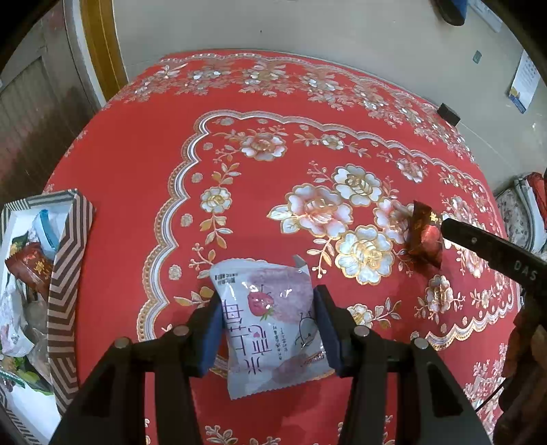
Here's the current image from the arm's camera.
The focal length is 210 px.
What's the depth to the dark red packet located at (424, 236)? Looks like 6.3 in.
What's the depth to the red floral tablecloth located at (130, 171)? Looks like 7.1 in.
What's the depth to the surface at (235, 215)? Looks like 6.8 in.
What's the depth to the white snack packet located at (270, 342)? Looks like 4.0 in.
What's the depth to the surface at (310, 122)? Looks like 9.3 in.
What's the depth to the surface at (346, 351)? Looks like 2.7 in.
